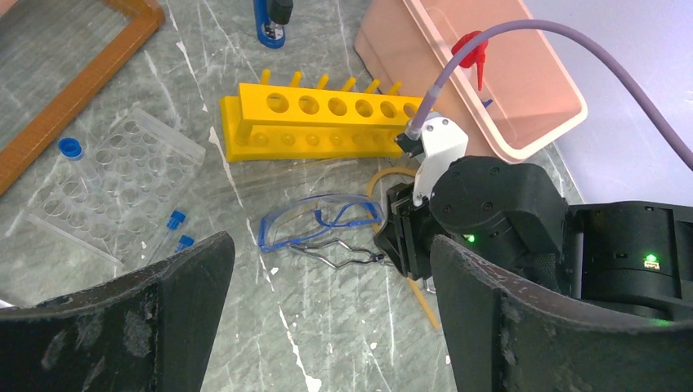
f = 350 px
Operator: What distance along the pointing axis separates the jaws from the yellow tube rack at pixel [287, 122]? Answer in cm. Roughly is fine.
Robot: About 19cm.
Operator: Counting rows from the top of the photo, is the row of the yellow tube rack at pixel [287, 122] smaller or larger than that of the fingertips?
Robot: Smaller.
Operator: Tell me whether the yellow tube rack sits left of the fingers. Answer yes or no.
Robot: Yes.
